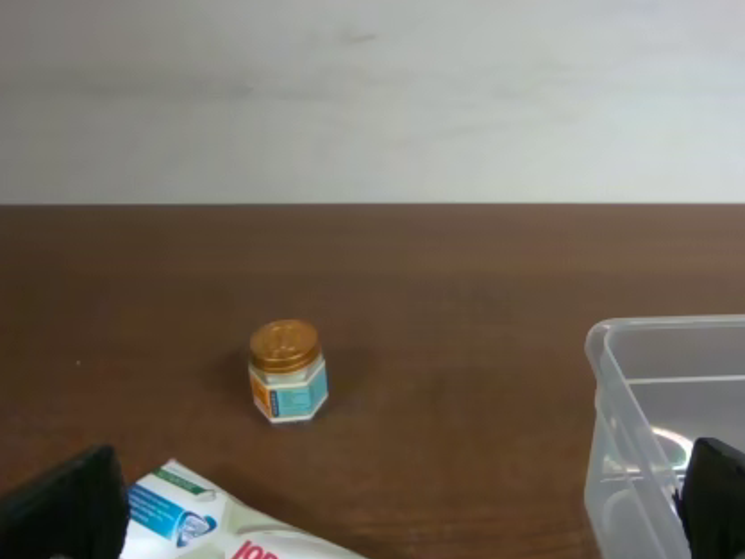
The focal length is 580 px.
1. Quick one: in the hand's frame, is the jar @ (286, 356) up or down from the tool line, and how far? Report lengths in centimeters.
Down 11.4 centimeters.
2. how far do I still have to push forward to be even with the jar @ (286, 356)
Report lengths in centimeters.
About 20.0 centimeters.
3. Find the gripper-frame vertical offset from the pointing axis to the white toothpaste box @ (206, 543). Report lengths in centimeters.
Down 13.5 centimeters.
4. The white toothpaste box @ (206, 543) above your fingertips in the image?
Nope.
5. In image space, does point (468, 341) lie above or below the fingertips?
Above.
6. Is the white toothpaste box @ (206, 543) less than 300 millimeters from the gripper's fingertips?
Yep.
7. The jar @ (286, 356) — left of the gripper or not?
Yep.
